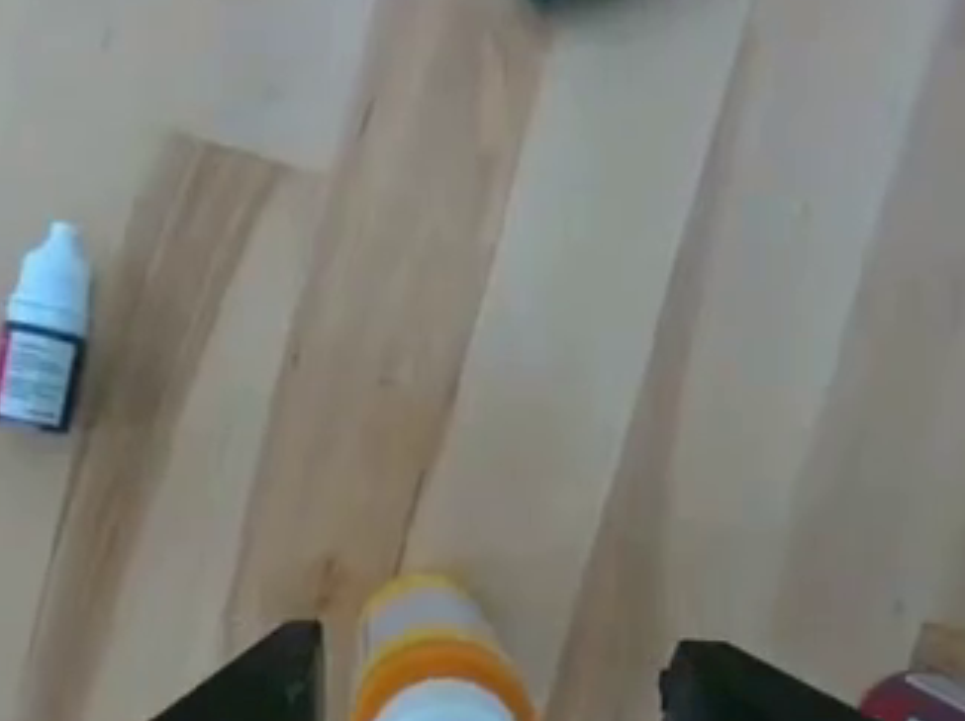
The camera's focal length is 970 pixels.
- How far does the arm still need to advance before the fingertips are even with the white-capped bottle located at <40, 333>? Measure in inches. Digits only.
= 4.7
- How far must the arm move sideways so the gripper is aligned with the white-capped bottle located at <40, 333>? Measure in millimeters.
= left: 96
